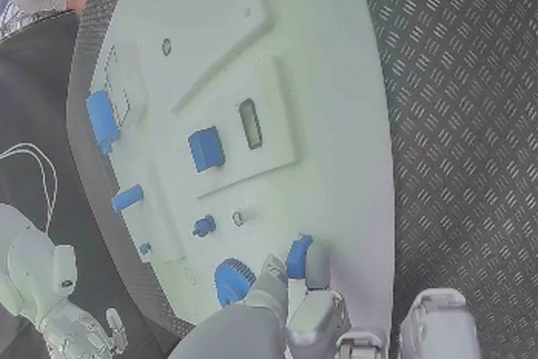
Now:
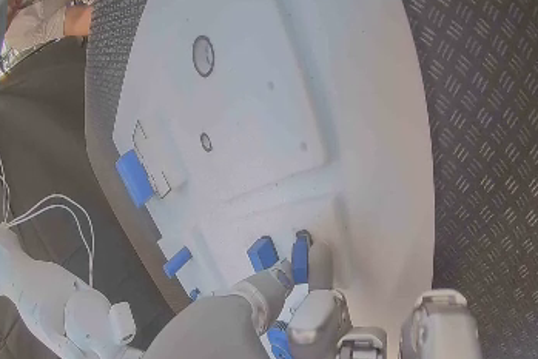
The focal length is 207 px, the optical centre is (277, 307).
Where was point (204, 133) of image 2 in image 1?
[166, 38]
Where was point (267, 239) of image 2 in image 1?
[211, 127]
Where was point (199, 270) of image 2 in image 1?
[150, 214]
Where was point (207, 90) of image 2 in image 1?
[175, 0]
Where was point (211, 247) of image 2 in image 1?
[163, 177]
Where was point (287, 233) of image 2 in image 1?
[232, 114]
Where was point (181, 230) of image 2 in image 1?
[137, 169]
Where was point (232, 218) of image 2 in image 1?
[182, 128]
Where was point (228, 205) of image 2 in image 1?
[181, 114]
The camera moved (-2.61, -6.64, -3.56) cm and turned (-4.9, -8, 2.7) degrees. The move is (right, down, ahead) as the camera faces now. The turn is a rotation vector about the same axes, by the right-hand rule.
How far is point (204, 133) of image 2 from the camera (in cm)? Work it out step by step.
Match in image 1: (166, 38)
Lens distortion: too large to triangulate
Depth by eye ≈ 13.1 cm
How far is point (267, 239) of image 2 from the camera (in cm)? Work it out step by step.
Match in image 1: (211, 127)
Lens distortion: too large to triangulate
Depth by eye ≈ 15.1 cm
